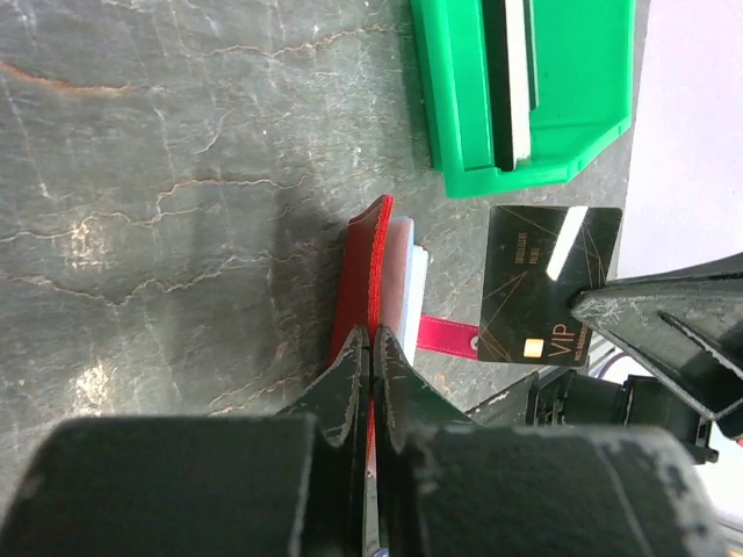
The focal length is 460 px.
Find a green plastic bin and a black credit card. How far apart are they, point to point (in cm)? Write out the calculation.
Green plastic bin: at (584, 37), depth ~ 32.7 cm
Black credit card: at (548, 252), depth ~ 19.8 cm
Difference across the image ~ 18.0 cm
Depth difference = 32.7 - 19.8 = 12.9 cm
Straight-line distance = sqrt(difference across the image**2 + depth difference**2) = sqrt(18.0**2 + 12.9**2) = 22.1 cm
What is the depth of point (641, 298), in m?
0.196
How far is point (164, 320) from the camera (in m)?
0.164
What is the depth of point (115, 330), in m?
0.151
